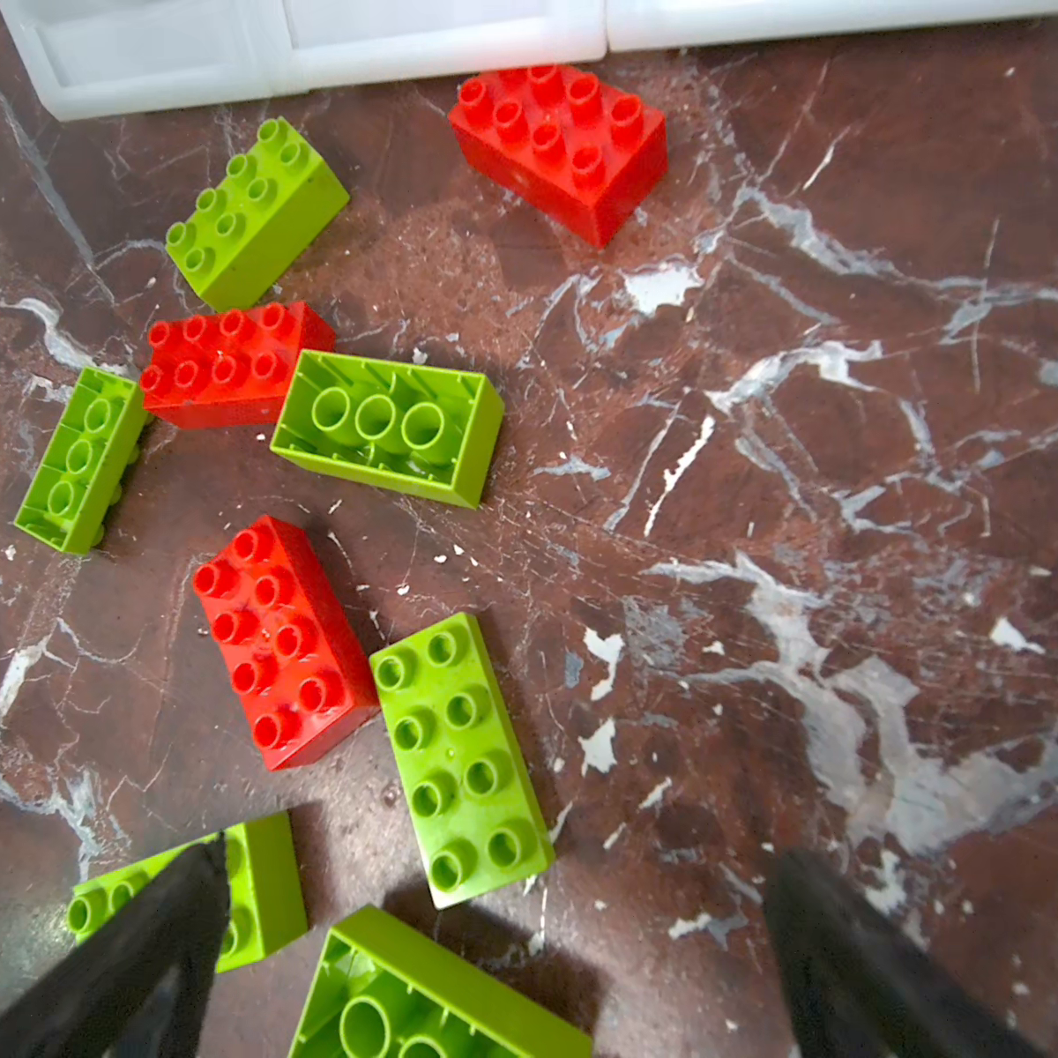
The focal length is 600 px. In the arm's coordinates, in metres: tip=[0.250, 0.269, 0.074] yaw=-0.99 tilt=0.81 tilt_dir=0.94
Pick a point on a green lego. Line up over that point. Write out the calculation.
Green lego: at (383, 424)
Where the gripper would land: (569, 810)
Gap right in the image ≈ -0.050 m
Gap up in the image ≈ 0.104 m
Image right, in the arm's axes = (cos(yaw), sin(yaw)) = (cos(-0.99), sin(-0.99)) = (0.549, -0.836)
Image up, in the arm's axes = (-sin(yaw), cos(yaw)) = (0.836, 0.549)
Move = gap right × image right + gap up × image up = -0.050 × (0.549, -0.836) + 0.104 × (0.836, 0.549) = (0.059, 0.099) m
New position = tip + move = (0.250, 0.269) + (0.059, 0.099) = (0.309, 0.368) m
Distance to move = √(0.059² + 0.099²) = 0.115 m
Lined up already (within 0.02 m)? 0.115 ≥ 0.02, so no
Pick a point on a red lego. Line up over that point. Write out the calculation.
Red lego: at (560, 137)
Where the gripper would land: (569, 810)
Gap right in the image ≈ 0.011 m
Gap up in the image ≈ 0.171 m
Image right, in the arm's axes = (cos(yaw), sin(yaw)) = (cos(-0.99), sin(-0.99)) = (0.549, -0.836)
Image up, in the arm's axes = (-sin(yaw), cos(yaw)) = (0.836, 0.549)
Move = gap right × image right + gap up × image up = 0.011 × (0.549, -0.836) + 0.171 × (0.836, 0.549) = (0.149, 0.085) m
New position = tip + move = (0.250, 0.269) + (0.149, 0.085) = (0.399, 0.354) m
Distance to move = √(0.149² + 0.085²) = 0.172 m
Lined up already (within 0.02 m)? 0.172 ≥ 0.02, so no
